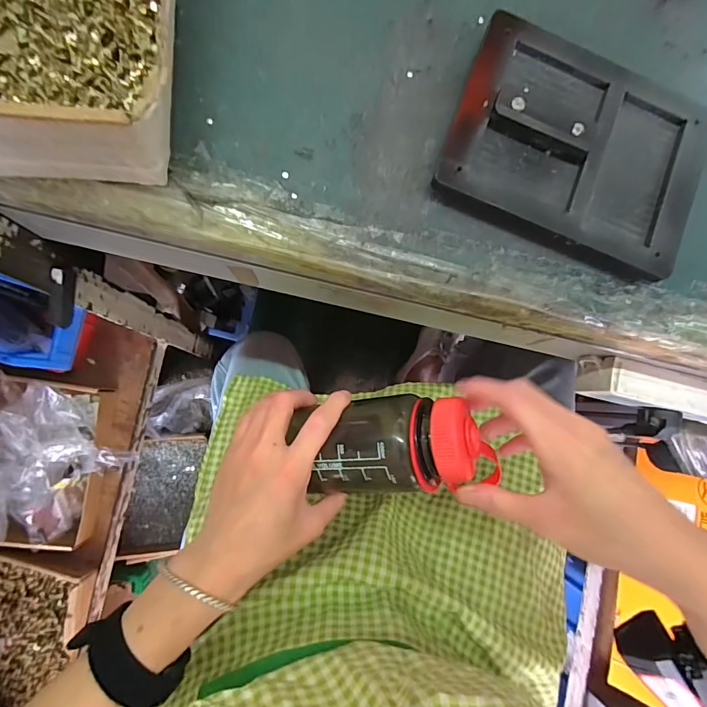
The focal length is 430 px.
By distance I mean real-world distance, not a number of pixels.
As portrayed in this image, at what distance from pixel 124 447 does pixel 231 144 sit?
0.525 metres

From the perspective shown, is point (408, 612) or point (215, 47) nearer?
point (215, 47)

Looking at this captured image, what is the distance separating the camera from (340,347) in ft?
3.325

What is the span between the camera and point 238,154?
270 millimetres

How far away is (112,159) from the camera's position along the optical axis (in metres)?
0.233

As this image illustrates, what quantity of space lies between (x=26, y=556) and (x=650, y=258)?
0.743 meters

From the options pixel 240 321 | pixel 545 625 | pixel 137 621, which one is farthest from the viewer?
pixel 240 321

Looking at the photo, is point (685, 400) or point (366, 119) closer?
point (366, 119)

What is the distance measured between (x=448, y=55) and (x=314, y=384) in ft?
2.592

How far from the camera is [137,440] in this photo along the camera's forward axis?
64.1 centimetres

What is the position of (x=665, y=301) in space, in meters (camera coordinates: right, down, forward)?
(0.209, -0.035, 0.282)

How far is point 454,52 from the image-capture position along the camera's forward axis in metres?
0.287

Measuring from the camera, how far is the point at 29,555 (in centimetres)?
56.1

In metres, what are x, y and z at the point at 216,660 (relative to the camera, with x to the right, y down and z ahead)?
(-0.107, 0.242, 0.333)

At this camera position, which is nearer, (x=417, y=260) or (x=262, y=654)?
(x=417, y=260)

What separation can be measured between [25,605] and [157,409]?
1.121 feet

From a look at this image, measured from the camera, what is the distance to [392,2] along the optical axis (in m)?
0.286

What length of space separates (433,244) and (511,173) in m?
0.065

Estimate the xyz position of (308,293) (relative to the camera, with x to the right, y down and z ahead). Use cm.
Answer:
(-3.7, -4.9, 36.5)

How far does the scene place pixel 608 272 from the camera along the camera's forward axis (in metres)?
0.281

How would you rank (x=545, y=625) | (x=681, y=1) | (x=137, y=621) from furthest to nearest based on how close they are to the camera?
1. (x=545, y=625)
2. (x=681, y=1)
3. (x=137, y=621)

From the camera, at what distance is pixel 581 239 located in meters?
0.263

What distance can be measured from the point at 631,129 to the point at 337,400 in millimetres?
263
